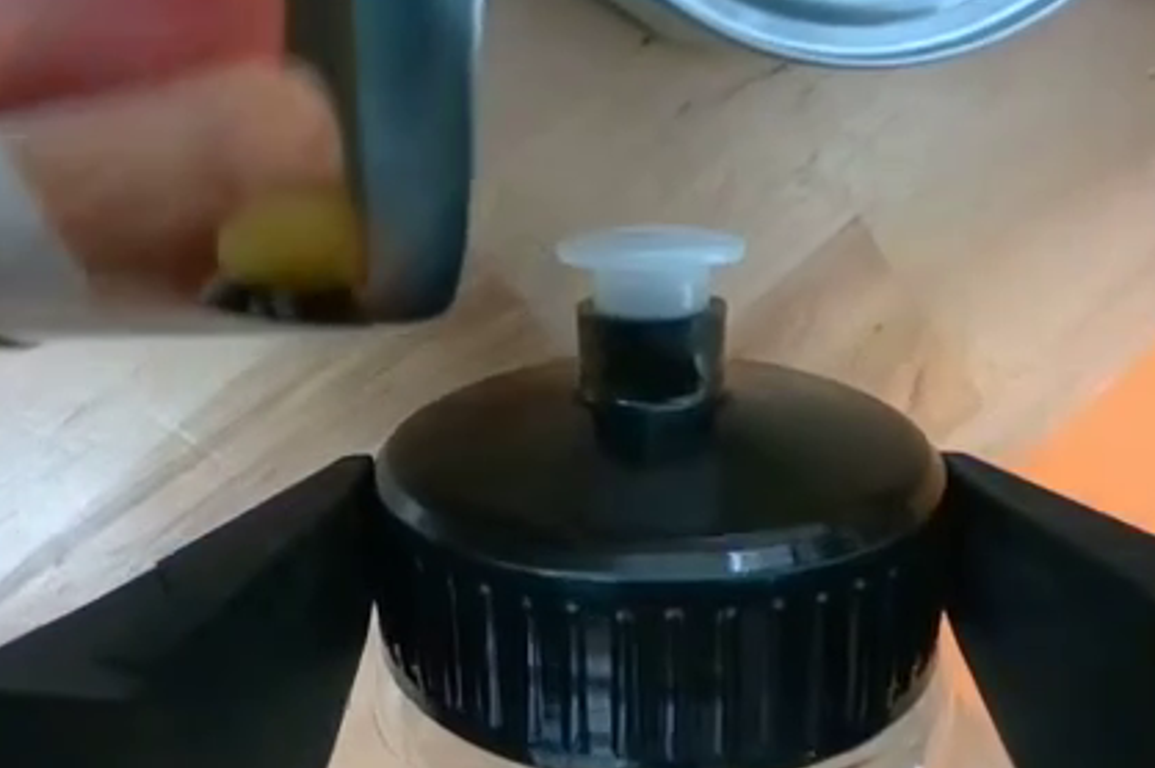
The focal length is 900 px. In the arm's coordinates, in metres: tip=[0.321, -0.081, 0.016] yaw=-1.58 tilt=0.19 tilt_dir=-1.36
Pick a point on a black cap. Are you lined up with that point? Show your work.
Black cap: pixel (661, 548)
Where the gripper would land: (662, 487)
Gap right in the image ≈ -0.008 m
Gap up in the image ≈ 0.009 m (as if seen from straight overhead; perspective puts the point's pixel below the landing spot)
Image right, in the arm's axes = (cos(yaw), sin(yaw)) = (cos(-1.58), sin(-1.58)) = (-0.009, -1.000)
Image up, in the arm's axes = (-sin(yaw), cos(yaw)) = (1.000, -0.009)
Move = gap right × image right + gap up × image up = -0.008 × (-0.009, -1.000) + 0.009 × (1.000, -0.009) = (0.009, 0.008) m
Goal = tip + move = (0.321, -0.081) + (0.009, 0.008) = (0.330, -0.073) m
Length of the move = √(0.009² + 0.008²) = 0.012 m
Lined up (within 0.02 m)? 0.012 < 0.02, so yes
